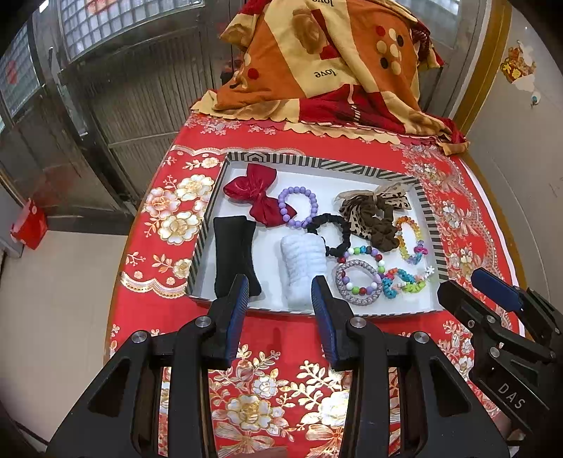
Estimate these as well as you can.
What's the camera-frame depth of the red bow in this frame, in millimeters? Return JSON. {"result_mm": 293}
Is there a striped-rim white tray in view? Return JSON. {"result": true}
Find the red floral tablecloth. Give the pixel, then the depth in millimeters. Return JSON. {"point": [267, 394], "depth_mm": 189}
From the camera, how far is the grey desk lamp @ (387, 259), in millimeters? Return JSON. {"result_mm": null}
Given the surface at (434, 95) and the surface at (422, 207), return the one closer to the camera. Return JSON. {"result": "surface at (422, 207)"}
